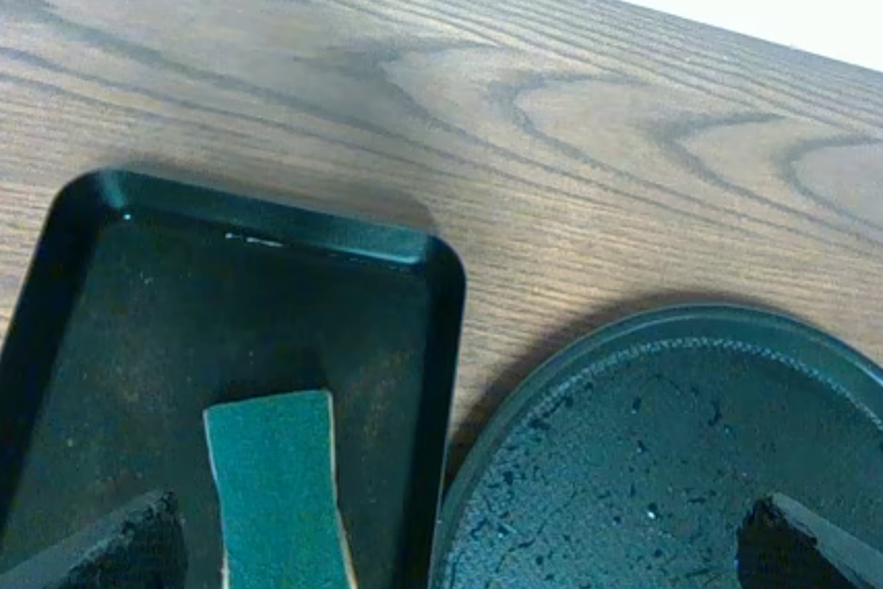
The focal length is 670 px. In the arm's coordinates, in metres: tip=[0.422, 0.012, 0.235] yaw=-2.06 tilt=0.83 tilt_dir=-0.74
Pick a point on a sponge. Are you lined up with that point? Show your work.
Sponge: pixel (278, 503)
Where the gripper would land if lowered straight down: (326, 526)
Gap right in the picture ~ -0.022 m
Gap up in the picture ~ 0.009 m
Picture right, in the arm's axes = (cos(yaw), sin(yaw)) = (cos(-2.06), sin(-2.06)) = (-0.470, -0.883)
Picture up, in the arm's axes = (-sin(yaw), cos(yaw)) = (0.883, -0.470)
Move = gap right * picture right + gap up * picture up = -0.022 * (-0.470, -0.883) + 0.009 * (0.883, -0.470) = (0.018, 0.015) m
New position = tip + move = (0.422, 0.012) + (0.018, 0.015) = (0.440, 0.027) m
Distance to move = sqrt(0.018**2 + 0.015**2) = 0.023 m
Lined up (within 0.02 m)? 0.023 >= 0.02, so no
